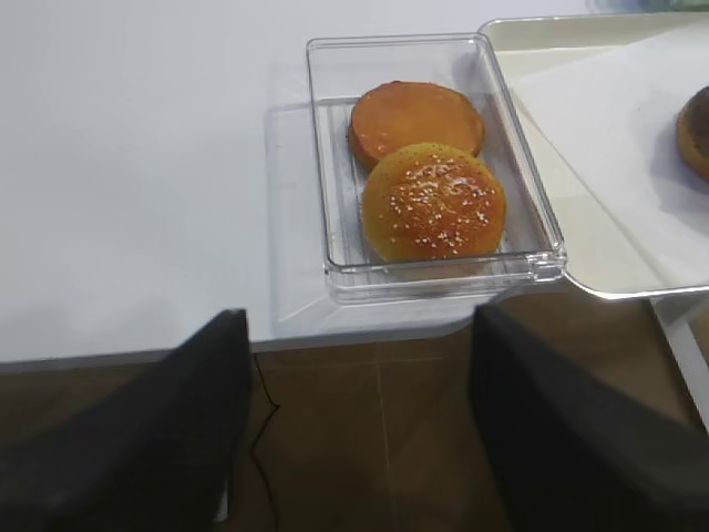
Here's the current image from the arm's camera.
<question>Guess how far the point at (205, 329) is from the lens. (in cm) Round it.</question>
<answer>11 centimeters.</answer>
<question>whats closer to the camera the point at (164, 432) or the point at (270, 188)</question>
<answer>The point at (164, 432).</answer>
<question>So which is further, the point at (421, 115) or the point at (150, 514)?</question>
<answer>The point at (421, 115).</answer>
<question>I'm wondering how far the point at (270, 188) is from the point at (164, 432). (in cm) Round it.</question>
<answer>31 centimeters.</answer>
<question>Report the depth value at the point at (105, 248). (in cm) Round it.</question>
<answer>34 centimeters.</answer>
